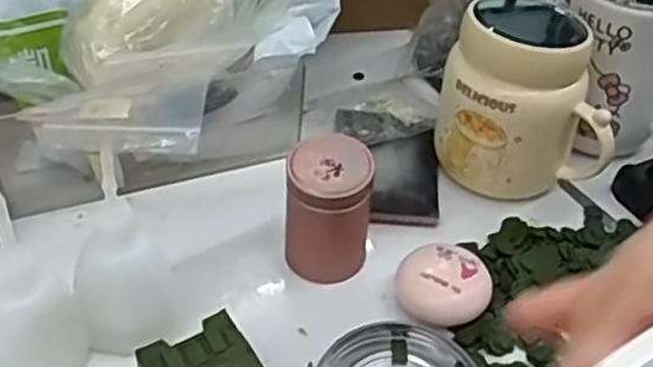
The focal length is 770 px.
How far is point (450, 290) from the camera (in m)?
0.392
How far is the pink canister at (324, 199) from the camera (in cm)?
40.7
